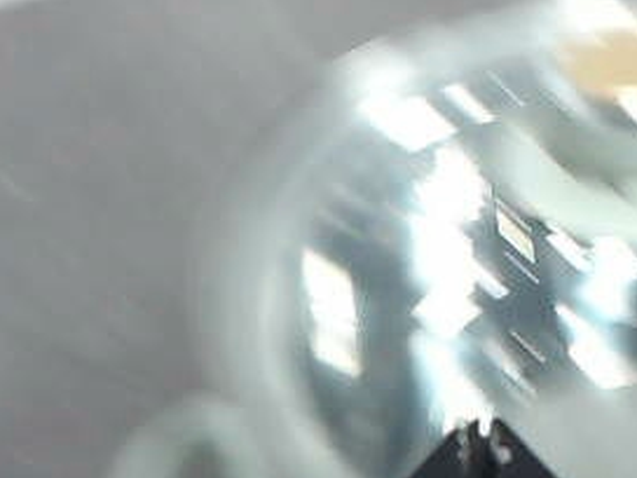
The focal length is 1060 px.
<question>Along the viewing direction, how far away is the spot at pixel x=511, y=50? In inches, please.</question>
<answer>14.6 inches</answer>
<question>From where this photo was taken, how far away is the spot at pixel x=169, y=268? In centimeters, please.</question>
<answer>52.5 centimeters</answer>
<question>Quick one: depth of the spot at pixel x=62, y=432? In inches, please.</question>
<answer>18.0 inches</answer>
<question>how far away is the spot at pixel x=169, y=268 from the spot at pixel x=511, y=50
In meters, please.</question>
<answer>0.223 meters</answer>
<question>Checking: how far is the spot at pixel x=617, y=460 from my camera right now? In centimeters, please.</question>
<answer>37.6 centimeters</answer>
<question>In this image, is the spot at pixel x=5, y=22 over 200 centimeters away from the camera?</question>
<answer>no</answer>
